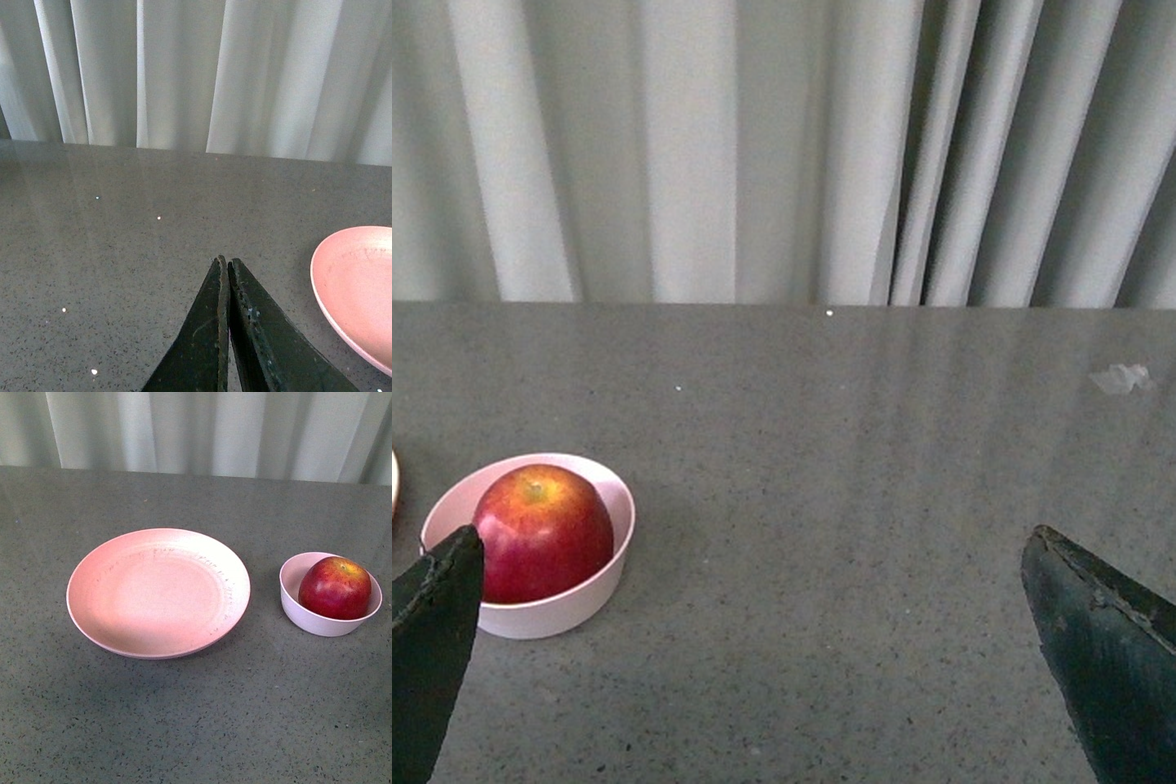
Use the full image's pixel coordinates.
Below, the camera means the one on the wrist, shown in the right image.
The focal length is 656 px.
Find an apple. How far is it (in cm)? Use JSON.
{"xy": [543, 531], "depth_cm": 33.5}
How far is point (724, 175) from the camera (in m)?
0.625
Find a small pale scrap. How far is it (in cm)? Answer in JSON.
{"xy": [1121, 379], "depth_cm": 58.8}
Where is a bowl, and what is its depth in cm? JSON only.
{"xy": [605, 570], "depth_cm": 34.9}
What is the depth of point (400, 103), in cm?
62.7
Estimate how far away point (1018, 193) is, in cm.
62.7
